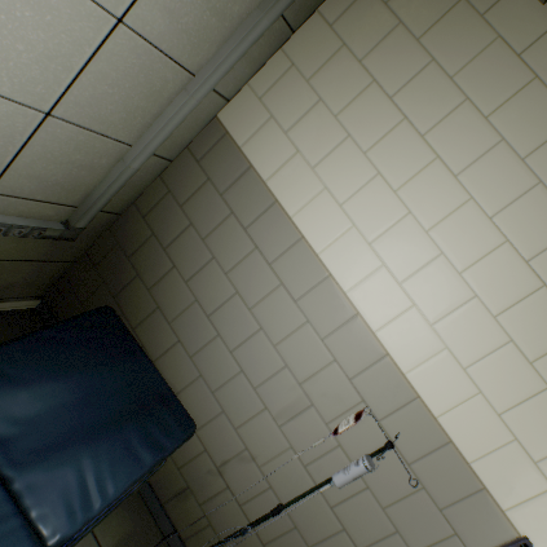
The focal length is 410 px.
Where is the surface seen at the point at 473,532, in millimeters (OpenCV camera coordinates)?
(955, 1230, 1856)

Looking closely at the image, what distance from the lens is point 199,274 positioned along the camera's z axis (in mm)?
2468

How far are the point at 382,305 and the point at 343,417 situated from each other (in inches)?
24.4

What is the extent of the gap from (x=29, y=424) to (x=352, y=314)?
145cm

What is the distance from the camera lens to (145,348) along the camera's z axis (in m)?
2.64

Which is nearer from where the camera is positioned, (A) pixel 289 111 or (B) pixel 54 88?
(B) pixel 54 88

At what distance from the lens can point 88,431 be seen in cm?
164

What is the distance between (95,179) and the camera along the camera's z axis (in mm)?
2284

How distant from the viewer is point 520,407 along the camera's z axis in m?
1.78

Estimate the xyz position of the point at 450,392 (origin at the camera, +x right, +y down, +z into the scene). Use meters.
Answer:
(0.85, 0.57, 1.90)

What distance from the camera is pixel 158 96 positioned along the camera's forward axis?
2056 millimetres

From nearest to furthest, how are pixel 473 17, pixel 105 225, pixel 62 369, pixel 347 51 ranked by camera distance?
pixel 62 369
pixel 473 17
pixel 347 51
pixel 105 225

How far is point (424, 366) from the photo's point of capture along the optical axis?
1.95 meters

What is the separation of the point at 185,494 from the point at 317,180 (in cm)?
203

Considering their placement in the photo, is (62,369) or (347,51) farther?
(347,51)

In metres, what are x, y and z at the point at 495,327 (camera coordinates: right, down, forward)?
(1.02, 0.25, 1.82)

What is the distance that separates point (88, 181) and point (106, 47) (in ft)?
2.52

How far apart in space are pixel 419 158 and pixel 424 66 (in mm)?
424

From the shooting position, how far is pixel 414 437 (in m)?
1.97

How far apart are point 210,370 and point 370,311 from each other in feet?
3.35

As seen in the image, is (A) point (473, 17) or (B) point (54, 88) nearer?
(B) point (54, 88)

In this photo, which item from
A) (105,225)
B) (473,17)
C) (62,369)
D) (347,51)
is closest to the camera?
(62,369)

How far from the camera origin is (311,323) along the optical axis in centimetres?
219
